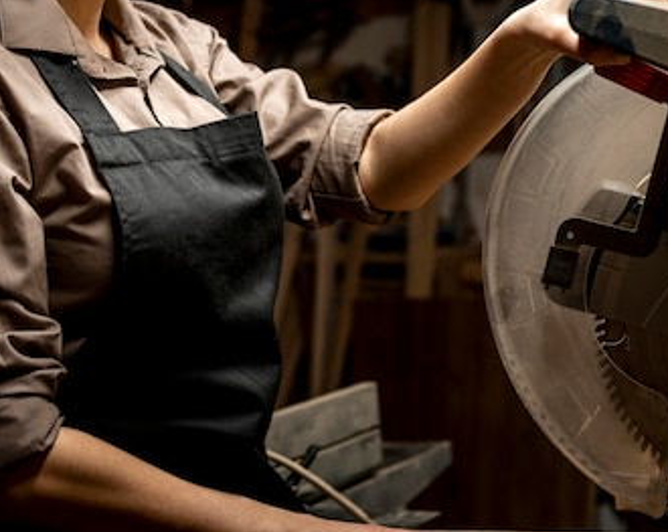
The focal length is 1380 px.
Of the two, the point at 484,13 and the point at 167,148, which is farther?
the point at 484,13

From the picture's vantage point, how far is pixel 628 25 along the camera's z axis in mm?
1285

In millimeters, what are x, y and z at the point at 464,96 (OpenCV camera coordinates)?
(160, -208, 1676)

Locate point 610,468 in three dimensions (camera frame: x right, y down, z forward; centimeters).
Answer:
(30, 22, 151)

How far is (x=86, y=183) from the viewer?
4.55ft

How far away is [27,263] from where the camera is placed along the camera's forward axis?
1.32 m

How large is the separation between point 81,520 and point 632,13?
0.71 meters

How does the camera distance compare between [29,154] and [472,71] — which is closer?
[29,154]

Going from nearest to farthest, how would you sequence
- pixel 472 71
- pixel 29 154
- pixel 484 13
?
1. pixel 29 154
2. pixel 472 71
3. pixel 484 13

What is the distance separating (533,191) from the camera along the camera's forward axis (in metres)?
1.53

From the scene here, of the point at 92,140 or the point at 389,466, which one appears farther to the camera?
the point at 389,466

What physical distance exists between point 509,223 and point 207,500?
0.46 meters

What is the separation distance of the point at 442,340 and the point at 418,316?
0.10 metres

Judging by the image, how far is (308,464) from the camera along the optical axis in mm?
2102

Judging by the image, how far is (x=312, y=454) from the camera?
2.10m

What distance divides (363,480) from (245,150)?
2.98 feet

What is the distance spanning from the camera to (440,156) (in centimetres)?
172

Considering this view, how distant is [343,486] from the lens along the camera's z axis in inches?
87.9

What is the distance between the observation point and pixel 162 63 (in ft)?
5.44

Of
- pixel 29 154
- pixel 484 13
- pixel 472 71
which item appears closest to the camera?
pixel 29 154

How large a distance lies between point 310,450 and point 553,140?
76cm

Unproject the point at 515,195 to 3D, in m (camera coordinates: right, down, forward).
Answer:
(0.20, -0.08, 1.53)

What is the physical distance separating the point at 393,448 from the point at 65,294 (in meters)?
1.28
